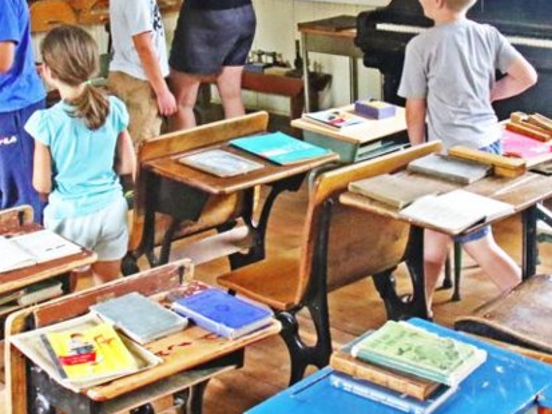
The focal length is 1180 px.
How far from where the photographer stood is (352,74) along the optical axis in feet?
22.2

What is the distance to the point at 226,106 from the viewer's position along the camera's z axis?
225 inches

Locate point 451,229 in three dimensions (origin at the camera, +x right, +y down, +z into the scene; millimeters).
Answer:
(457, 57, 3080)

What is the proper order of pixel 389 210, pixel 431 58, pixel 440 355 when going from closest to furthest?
pixel 440 355, pixel 389 210, pixel 431 58

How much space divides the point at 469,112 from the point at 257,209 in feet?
6.41

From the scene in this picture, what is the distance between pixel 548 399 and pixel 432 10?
1767 mm

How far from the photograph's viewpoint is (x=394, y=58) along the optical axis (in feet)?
20.0

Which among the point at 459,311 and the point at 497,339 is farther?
the point at 459,311

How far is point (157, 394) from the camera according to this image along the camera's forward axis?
2652 mm

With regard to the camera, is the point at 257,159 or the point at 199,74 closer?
the point at 257,159

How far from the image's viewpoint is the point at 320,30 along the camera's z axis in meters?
6.63

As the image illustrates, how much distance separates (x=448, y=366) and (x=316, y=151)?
183 cm

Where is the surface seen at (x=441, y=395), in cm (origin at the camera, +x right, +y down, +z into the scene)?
(32, 37, 232)

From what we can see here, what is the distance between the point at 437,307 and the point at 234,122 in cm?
107

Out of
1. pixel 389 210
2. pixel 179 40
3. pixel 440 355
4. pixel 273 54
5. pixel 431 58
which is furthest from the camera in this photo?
pixel 273 54

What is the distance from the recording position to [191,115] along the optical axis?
18.4 ft

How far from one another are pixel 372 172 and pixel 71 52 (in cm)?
96

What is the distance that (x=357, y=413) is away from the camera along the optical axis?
2289mm

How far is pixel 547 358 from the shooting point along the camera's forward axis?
10.8 ft

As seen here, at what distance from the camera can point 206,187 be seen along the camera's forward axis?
12.1 feet

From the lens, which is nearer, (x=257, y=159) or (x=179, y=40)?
(x=257, y=159)

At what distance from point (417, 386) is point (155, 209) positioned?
1.93 metres

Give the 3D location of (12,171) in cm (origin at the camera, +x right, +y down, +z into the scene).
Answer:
(-92, -12, 412)
